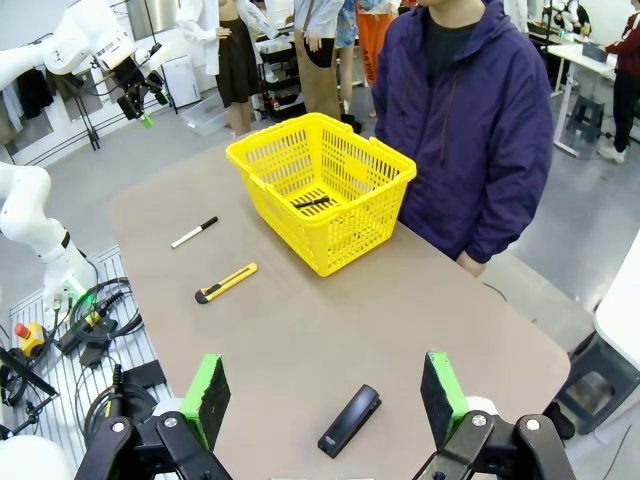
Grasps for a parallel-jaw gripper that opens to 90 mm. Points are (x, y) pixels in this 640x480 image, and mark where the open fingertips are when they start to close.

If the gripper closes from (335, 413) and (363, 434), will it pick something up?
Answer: Yes

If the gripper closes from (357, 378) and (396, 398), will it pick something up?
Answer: No

